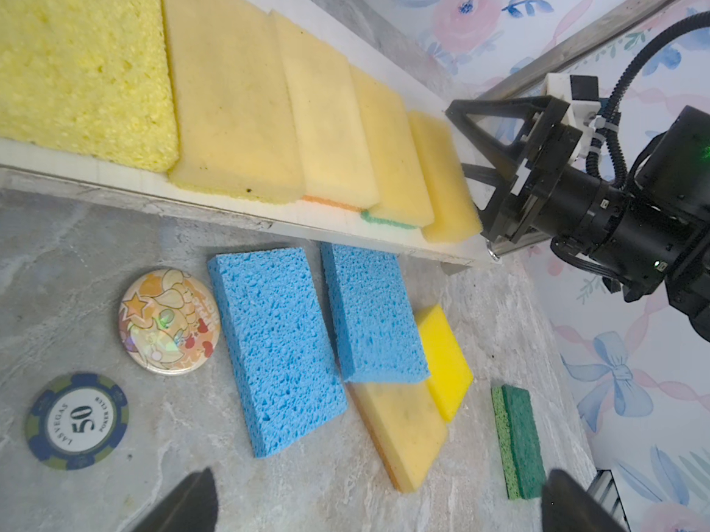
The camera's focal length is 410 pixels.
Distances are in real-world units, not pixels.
measured distance the spot at x=493, y=354 to the spot at x=639, y=271 = 245mm
camera range to the spot at x=493, y=354 = 531mm
the spot at x=638, y=529 z-depth = 696mm
the spot at x=570, y=486 depth (from camera) = 82mm
direct distance the spot at x=164, y=513–the spot at x=570, y=486 = 80mm
estimated depth of the spot at x=506, y=377 = 537mm
the spot at x=164, y=513 z distance from camera = 81mm
the spot at x=71, y=31 range from camera = 170mm
